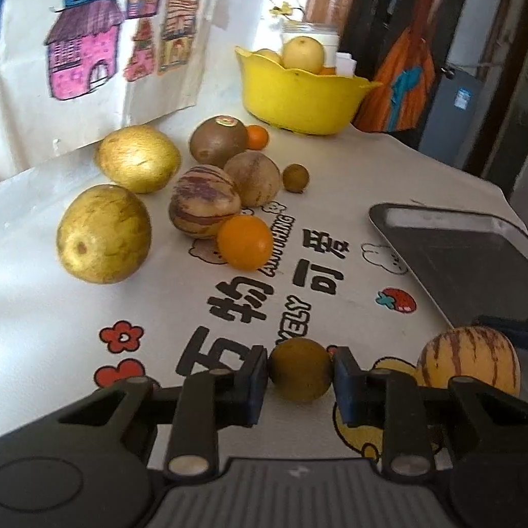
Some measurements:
[request] If this camera image were flipped horizontally twice, which side of the striped yellow melon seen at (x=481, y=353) would the small orange seen at (x=243, y=238) be on: left or right?
[reply] Left.
[request] Which way should the wrist shift in the image, right or left, to go from hovering above the small orange seen at (x=243, y=238) to hovering above the striped yellow melon?
[reply] Right.
[request] A rangefinder aimed at the striped yellow melon accidentally measured the small orange seen at (x=243, y=238) instead. Is the resulting reading for the striped yellow melon too high or too low?
[reply] Too high.
